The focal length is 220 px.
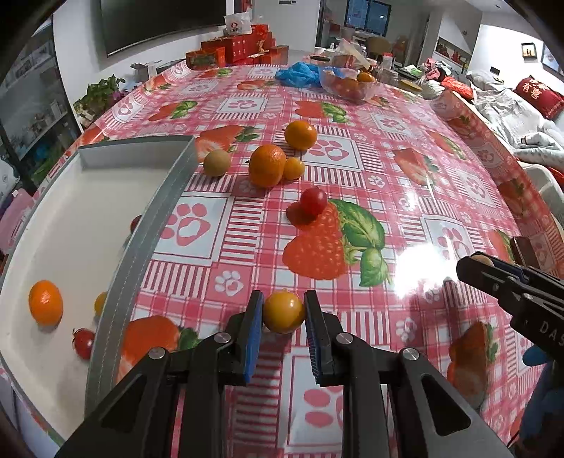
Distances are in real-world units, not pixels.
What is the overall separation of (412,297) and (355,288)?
50mm

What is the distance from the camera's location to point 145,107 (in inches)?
12.16

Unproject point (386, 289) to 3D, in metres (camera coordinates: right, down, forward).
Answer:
(0.076, 0.036, 0.146)

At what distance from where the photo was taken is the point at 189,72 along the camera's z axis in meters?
0.432

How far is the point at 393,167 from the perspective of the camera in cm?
22.9

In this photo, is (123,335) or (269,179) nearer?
(123,335)

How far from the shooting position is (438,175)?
0.770ft

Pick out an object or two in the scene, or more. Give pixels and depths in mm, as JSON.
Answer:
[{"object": "blue plastic bag", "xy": [298, 73], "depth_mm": 354}, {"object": "small yellow fruit", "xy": [293, 168], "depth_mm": 191}, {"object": "large orange", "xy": [267, 165], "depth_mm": 169}, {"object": "brown fruit", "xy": [216, 162], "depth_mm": 184}, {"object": "grey-walled tray", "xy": [165, 208], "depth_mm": 160}, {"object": "small yellow-orange fruit", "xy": [283, 313], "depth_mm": 101}]

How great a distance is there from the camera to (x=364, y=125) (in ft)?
0.932

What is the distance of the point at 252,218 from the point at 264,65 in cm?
54.7

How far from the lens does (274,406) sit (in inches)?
4.02

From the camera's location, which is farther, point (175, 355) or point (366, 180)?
point (366, 180)

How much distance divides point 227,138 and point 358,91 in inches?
11.01

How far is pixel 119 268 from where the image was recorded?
10.9 centimetres

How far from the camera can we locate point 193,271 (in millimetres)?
146

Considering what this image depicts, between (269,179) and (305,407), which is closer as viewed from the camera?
(305,407)

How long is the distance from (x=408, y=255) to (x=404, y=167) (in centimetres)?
13.4

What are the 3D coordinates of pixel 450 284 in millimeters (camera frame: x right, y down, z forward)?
(147, 38, 148)
